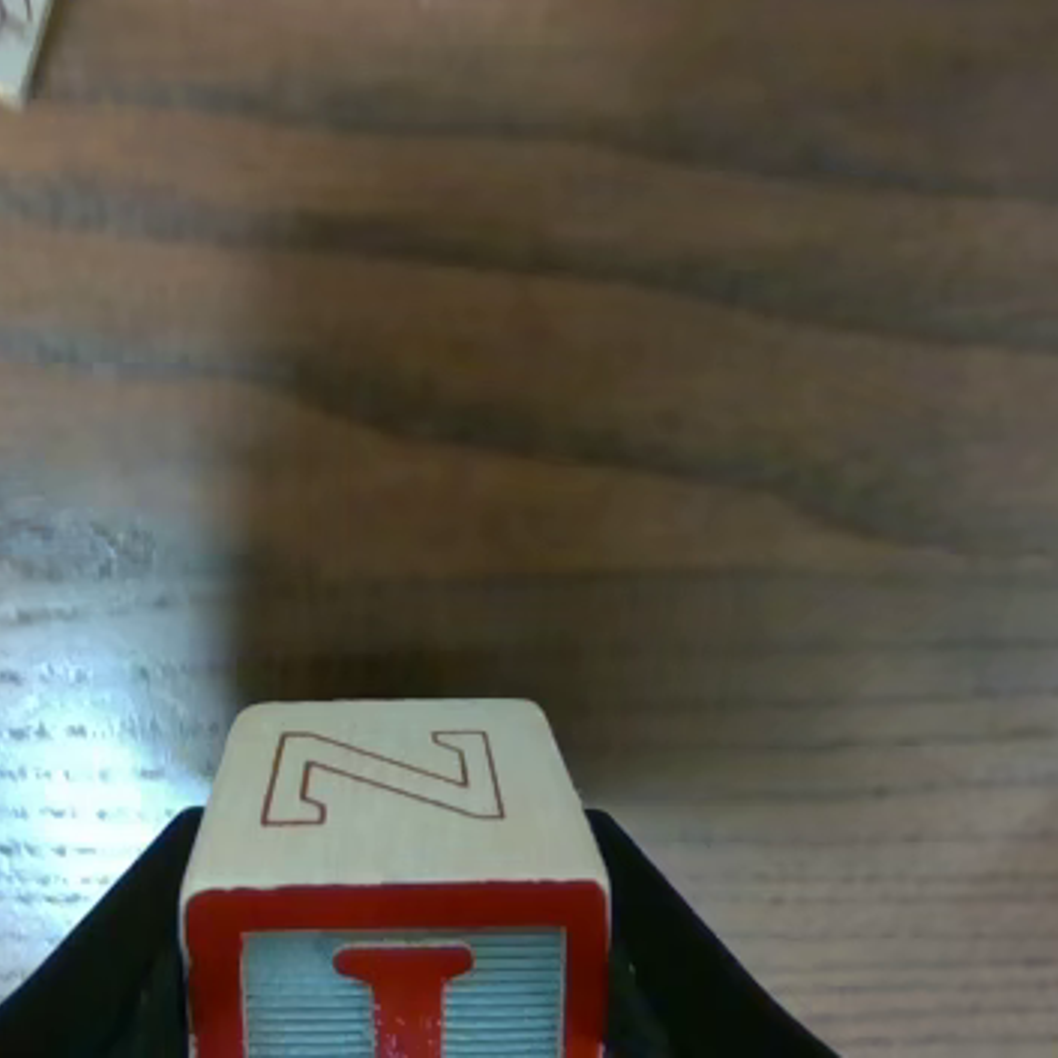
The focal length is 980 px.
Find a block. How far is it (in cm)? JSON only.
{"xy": [397, 876], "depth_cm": 6.5}
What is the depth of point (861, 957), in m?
0.11
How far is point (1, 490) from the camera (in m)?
0.10
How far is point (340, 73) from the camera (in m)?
0.09
